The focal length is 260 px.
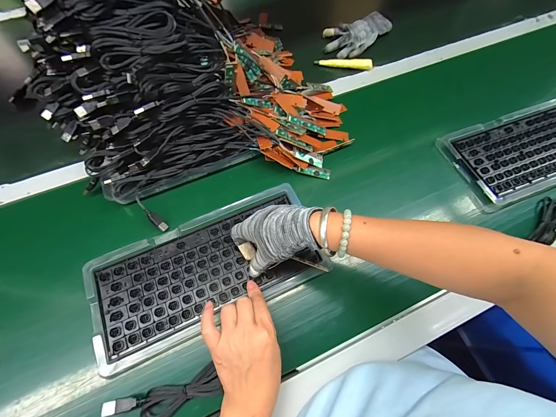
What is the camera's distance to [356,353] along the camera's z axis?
1.155 ft

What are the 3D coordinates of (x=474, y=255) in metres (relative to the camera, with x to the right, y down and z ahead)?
(0.173, 0.041, 0.231)

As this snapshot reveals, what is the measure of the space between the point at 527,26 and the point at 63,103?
1.04m

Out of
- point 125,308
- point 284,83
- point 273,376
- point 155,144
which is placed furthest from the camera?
point 284,83

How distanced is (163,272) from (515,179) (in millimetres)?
594

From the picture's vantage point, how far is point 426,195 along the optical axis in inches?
17.84

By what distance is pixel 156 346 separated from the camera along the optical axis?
342 millimetres

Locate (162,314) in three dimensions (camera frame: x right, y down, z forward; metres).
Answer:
(-0.155, 0.142, 0.352)

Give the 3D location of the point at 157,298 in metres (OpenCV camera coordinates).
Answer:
(-0.165, 0.124, 0.360)

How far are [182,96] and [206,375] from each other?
1.259ft

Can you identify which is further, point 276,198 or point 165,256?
point 276,198

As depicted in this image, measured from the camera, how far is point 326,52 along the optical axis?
1.953 feet

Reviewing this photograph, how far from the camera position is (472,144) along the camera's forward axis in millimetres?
482

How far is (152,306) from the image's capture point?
0.36 metres

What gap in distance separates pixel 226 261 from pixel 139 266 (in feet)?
0.41

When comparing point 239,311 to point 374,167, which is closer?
point 239,311

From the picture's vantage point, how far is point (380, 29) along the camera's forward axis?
0.63m

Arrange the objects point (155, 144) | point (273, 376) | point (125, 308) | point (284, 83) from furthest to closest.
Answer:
point (284, 83), point (155, 144), point (125, 308), point (273, 376)

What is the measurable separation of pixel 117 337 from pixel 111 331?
12mm

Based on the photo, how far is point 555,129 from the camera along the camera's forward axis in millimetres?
503

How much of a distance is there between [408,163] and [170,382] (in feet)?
1.64

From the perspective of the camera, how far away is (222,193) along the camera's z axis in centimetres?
66.8

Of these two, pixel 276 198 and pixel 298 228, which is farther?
pixel 276 198
